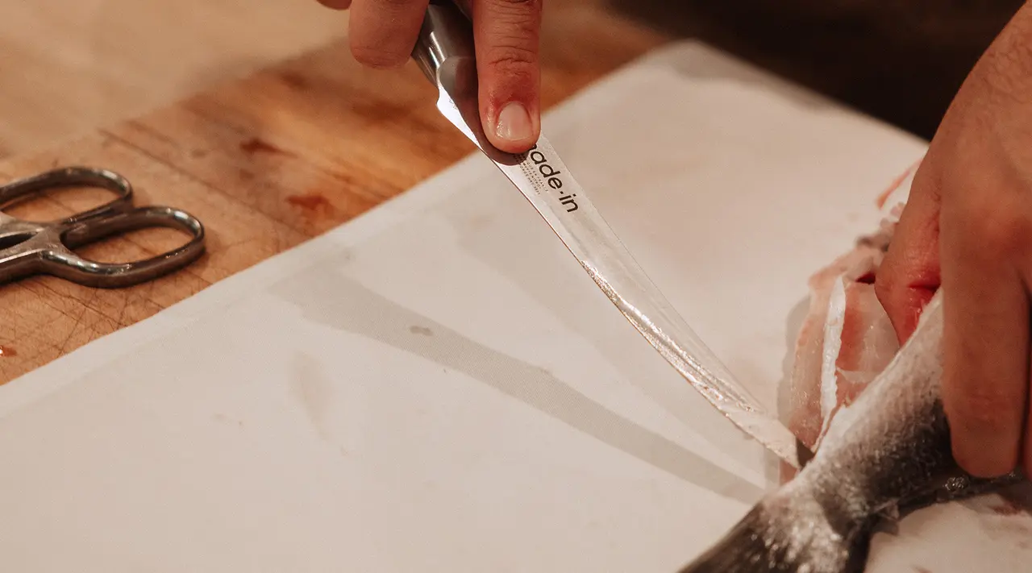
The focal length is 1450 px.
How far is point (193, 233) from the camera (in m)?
0.539
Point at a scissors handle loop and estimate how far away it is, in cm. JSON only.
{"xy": [124, 271], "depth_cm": 51.4}
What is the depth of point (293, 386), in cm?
49.2
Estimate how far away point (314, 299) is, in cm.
52.6
